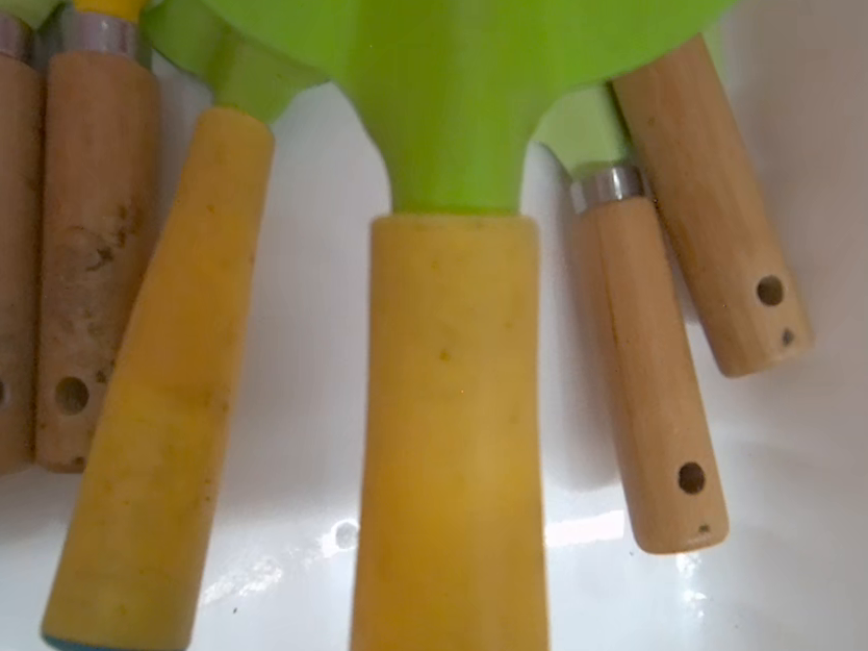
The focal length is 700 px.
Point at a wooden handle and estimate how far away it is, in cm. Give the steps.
Location: (691, 150)
Edges: (665, 226), (761, 191)
Size in the image = sqrt((761 - 665)**2 + (226 - 191)**2) = 102 px
Real size ~ 2.2 cm
Distance from the camera = focal length * real size / size in the image = 700 * 2.2 / 102 = 15.1 cm
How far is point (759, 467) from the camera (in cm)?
18.2
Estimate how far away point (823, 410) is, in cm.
16.4
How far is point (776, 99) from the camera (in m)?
0.17
